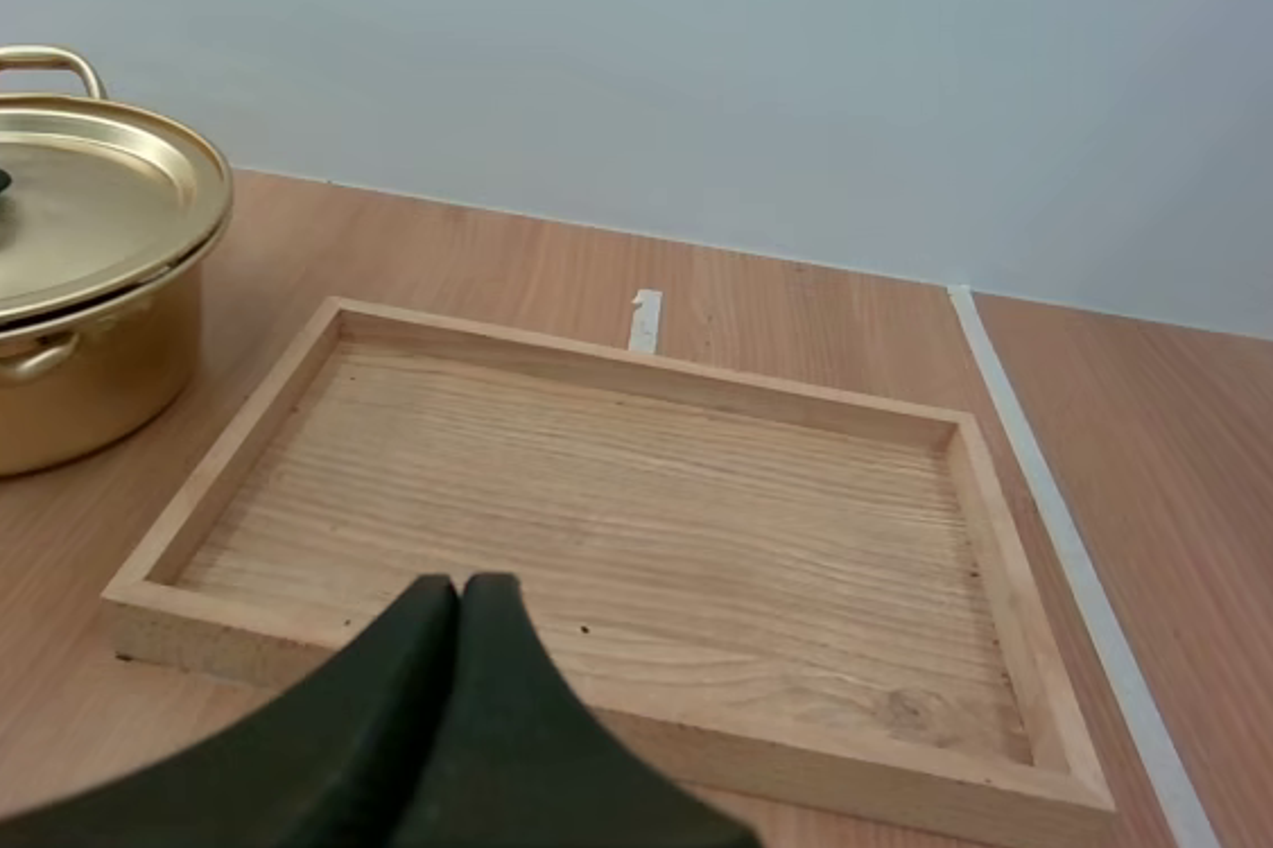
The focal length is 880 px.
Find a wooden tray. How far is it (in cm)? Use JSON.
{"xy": [607, 503], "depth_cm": 30.0}
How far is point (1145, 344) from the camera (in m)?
0.444
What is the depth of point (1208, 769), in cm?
24.9
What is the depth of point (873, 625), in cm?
26.9
